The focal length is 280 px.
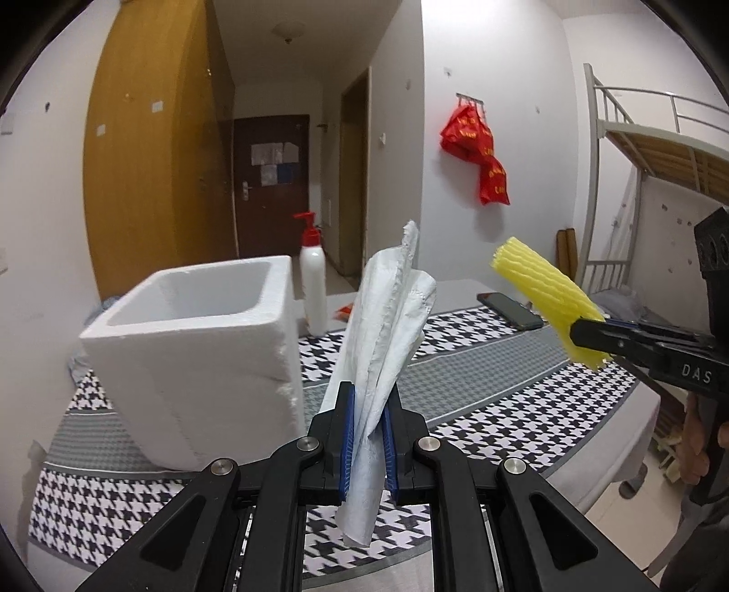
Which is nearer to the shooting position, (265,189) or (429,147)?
(429,147)

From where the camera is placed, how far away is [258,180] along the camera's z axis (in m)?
3.221

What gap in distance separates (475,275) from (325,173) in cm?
248.3

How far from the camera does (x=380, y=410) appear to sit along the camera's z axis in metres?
0.101

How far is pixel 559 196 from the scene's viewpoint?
66.75 inches

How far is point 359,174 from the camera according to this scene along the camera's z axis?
101.13 inches

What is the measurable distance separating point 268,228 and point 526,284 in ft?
12.776

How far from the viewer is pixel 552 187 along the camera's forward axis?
5.358 feet

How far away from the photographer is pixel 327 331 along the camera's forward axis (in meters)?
0.477

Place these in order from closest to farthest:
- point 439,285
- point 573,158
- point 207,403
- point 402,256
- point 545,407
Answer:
point 402,256, point 207,403, point 545,407, point 439,285, point 573,158

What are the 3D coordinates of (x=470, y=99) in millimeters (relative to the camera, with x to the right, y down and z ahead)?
(595, -1248, 1168)

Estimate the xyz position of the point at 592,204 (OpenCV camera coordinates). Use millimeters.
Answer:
(1103, -552, 958)

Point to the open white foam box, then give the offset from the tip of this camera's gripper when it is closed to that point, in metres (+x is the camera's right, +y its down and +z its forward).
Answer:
[201, 360], offset (-0.109, -0.006, 0.031)

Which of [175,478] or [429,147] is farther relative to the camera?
[429,147]

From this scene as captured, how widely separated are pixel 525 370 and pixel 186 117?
1.847 m

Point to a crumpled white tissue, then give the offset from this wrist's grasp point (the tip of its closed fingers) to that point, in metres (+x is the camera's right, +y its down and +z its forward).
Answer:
(387, 328), offset (0.009, -0.030, -0.017)

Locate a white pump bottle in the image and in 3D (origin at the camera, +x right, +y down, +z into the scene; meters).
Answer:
(315, 292), at (-0.079, -0.038, 0.425)

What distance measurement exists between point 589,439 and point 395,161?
5.699 ft

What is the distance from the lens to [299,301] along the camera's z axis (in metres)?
0.590

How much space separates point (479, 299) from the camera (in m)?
0.601
